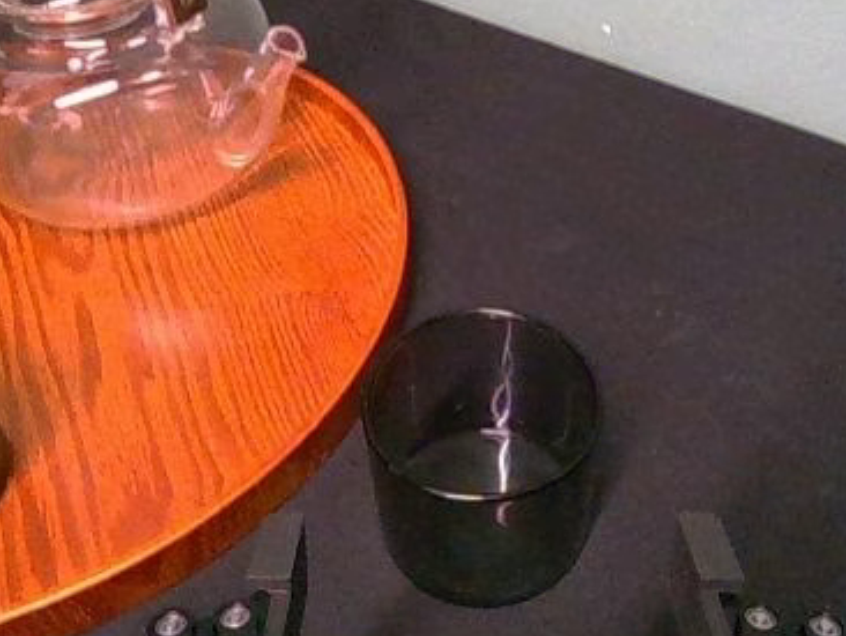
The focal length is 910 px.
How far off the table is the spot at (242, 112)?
5.3 centimeters.
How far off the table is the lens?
25.1 centimeters.
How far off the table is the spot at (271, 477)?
1.6 centimeters.
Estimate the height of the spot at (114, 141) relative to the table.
5.1 centimeters.
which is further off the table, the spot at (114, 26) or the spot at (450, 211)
The spot at (114, 26).
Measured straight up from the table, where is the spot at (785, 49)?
3.4 centimeters.
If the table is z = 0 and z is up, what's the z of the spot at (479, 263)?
0.0 centimeters.
